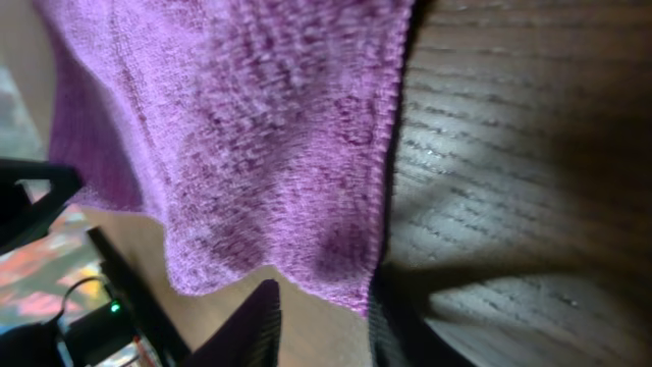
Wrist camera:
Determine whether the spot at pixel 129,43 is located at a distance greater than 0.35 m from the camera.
No
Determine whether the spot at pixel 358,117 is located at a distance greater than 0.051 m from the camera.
Yes
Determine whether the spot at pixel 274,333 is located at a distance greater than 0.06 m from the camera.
Yes
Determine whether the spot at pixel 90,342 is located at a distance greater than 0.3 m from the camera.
Yes
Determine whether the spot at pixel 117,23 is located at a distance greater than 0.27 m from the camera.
No
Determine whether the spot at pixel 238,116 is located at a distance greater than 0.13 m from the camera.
No
